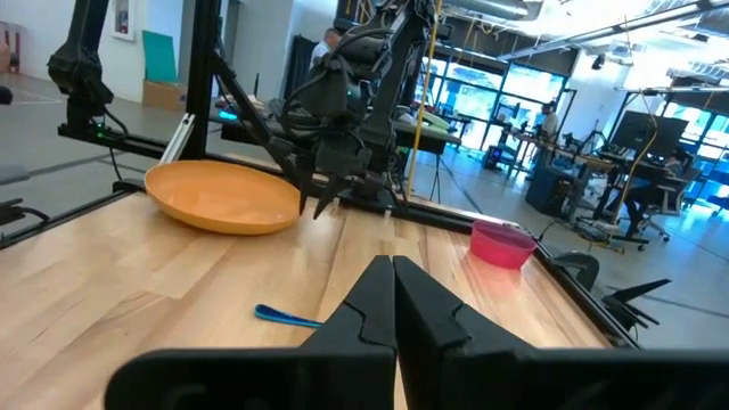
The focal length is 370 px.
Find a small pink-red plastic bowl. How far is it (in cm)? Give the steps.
Pixel: (502, 245)
Opposite edges: (472, 235), (529, 254)
Size in pixels = sqrt((529 - 472)**2 + (254 - 235)**2) = 60 px
Actual size ~ 10.2 cm
Distance = focal length * actual size / size in pixels = 370 * 10.2 / 60 = 62.9 cm
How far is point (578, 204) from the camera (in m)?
4.50
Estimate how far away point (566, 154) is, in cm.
467.1
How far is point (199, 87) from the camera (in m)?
0.70
